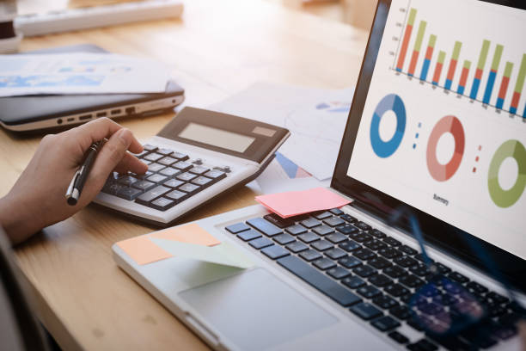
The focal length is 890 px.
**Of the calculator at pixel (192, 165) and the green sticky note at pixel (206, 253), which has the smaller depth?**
The green sticky note

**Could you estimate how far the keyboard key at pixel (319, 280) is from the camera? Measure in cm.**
67.1 centimeters

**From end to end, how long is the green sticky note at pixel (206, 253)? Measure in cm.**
8.1 centimeters

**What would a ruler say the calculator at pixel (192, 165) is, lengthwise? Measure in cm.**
18.8 centimeters

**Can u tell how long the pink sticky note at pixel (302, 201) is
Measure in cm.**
8.2 centimeters

